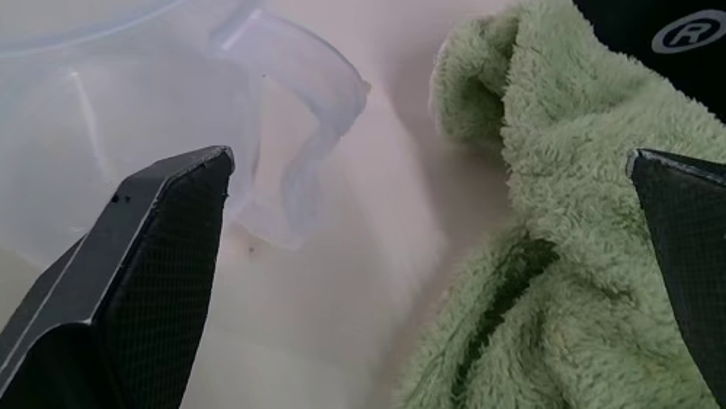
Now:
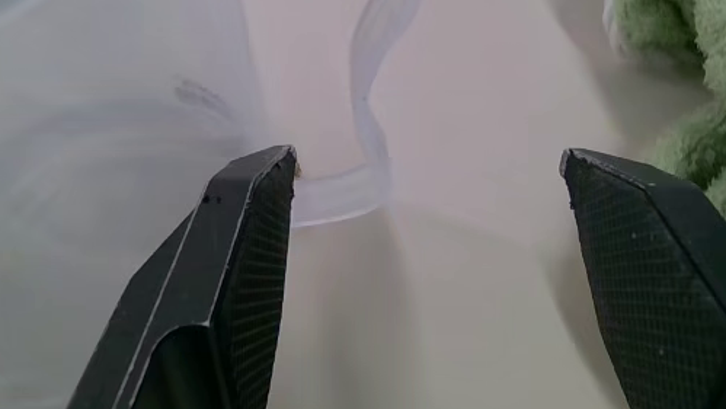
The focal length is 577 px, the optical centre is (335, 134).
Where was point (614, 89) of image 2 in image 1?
[440, 182]
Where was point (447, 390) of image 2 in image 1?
out of view
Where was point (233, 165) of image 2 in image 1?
on the gripper
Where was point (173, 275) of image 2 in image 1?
on the gripper
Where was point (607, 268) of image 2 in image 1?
on the gripper
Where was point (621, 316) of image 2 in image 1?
on the gripper
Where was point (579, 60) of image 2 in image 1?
[409, 149]
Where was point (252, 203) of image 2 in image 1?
on the gripper
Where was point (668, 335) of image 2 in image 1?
on the gripper
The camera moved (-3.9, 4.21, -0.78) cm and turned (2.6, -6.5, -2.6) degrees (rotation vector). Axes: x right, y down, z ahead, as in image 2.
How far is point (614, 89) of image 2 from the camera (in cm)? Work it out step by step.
Match in image 1: (440, 182)
Lens distortion: small
Without the rotation = (440, 182) rotated by (-2.6, 6.5, 2.6) degrees = (507, 217)
Shift in y = 217 - 89 = 128 px
Pixels from centre = 217 - 134 = 83 px
Depth = (focal length · move down - pixels from centre · move ahead) / shift = (577 · 4.21 - 83 · (-0.78)) / 128 = (2429.17 - (-64.74)) / 128 = 2493.91 / 128 = 19.5 cm
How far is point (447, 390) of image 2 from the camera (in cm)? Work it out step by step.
Match in image 1: out of view, so can't triangulate
Estimated depth ≈ 13.3 cm
